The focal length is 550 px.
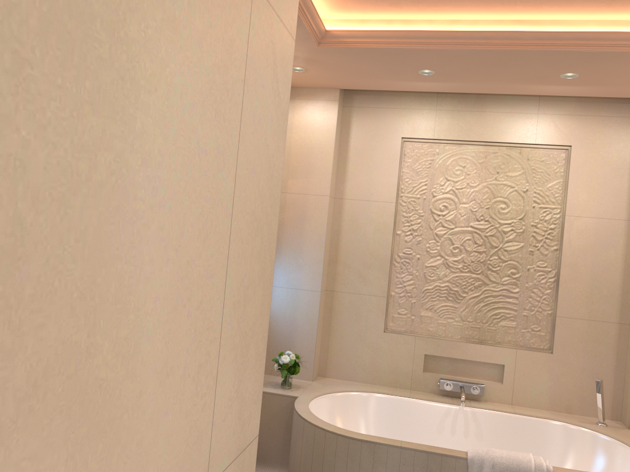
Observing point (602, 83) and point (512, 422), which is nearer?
point (602, 83)

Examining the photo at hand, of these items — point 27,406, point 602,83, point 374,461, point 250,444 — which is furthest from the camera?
point 602,83

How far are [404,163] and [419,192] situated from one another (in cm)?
22

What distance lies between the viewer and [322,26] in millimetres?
2762

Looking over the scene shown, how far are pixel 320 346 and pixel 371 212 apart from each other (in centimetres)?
99

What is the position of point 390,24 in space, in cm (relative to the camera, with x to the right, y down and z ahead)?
(39, -109, 281)

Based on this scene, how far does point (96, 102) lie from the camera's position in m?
0.40

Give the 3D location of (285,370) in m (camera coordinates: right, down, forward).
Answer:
(-0.18, 0.83, 3.37)

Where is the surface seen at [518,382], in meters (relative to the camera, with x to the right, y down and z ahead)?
(1.30, 0.94, 3.49)

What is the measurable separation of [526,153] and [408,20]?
1.29 metres

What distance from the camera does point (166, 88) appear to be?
49 centimetres

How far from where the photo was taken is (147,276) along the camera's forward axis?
489mm

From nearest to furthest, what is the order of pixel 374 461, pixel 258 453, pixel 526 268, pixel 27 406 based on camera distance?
1. pixel 27 406
2. pixel 374 461
3. pixel 258 453
4. pixel 526 268

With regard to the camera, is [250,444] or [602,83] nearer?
[250,444]

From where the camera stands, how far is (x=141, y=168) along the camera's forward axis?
1.52ft

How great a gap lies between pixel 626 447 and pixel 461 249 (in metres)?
1.43

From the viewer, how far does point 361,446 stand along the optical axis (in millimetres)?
2645

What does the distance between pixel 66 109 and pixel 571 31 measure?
9.19 feet

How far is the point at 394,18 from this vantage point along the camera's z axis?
9.15ft

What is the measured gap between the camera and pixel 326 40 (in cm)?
285

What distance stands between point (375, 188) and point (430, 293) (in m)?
0.80

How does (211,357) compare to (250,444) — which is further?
(250,444)

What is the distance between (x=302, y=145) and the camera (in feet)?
12.1
